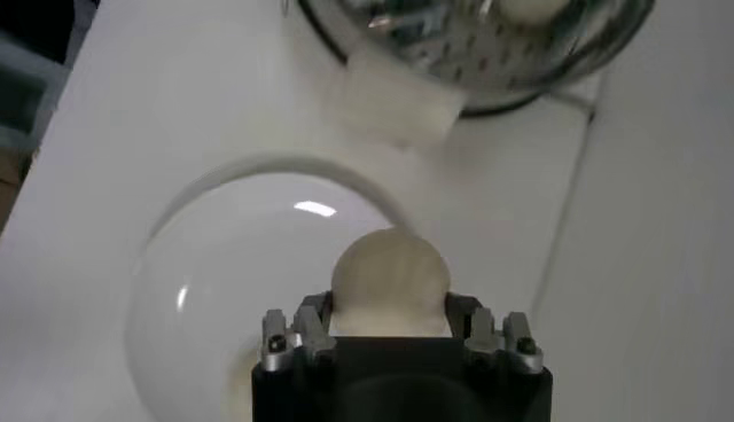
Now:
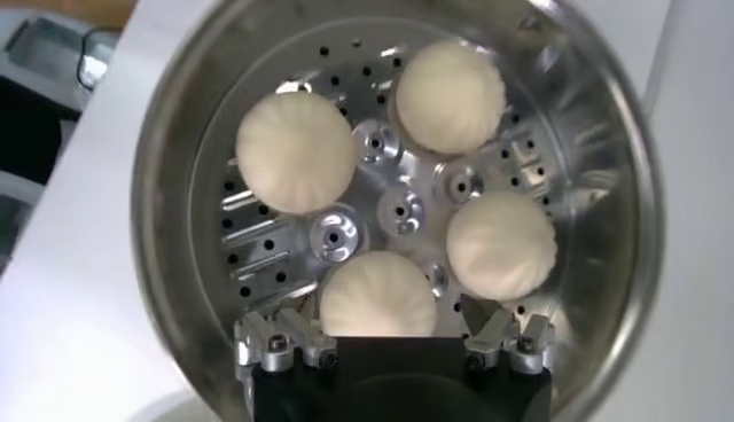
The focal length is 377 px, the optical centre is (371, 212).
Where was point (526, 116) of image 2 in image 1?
out of view
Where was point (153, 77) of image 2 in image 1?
out of view
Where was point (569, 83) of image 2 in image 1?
out of view
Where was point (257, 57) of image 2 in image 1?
out of view
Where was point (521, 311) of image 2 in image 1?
[549, 47]
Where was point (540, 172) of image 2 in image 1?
out of view
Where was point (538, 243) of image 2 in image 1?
out of view
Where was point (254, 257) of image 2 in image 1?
out of view
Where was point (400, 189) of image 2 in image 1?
out of view
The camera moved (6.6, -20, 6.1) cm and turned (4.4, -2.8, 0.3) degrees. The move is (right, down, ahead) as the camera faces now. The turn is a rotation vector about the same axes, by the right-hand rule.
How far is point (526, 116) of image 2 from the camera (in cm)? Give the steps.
In image 1: out of view, so can't triangulate
Depth by eye ≈ 28.7 cm
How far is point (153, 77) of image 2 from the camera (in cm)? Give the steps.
In image 1: out of view, so can't triangulate
Depth by eye ≈ 38.3 cm
